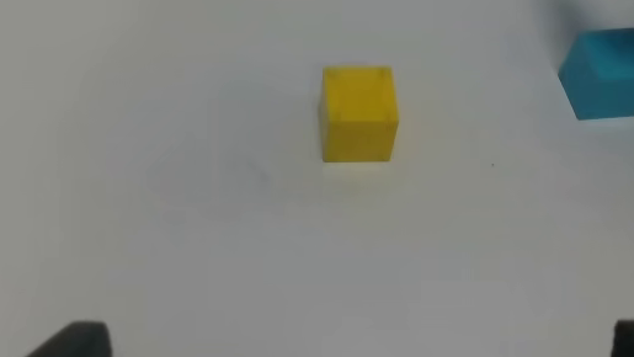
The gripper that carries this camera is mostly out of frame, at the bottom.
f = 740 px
the loose yellow cube distance along gripper axis (cm):
28.7
